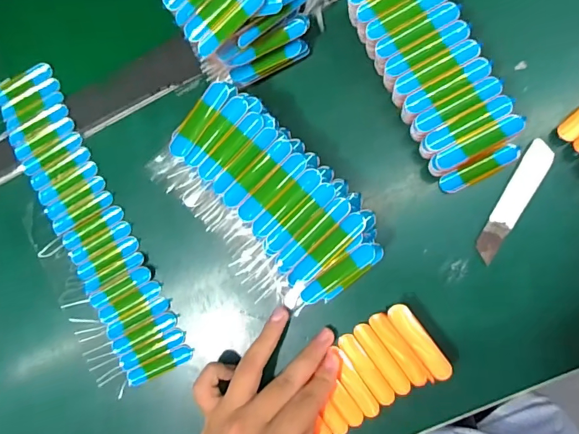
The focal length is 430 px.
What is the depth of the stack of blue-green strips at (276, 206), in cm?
33.6
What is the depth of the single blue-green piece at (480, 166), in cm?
33.8
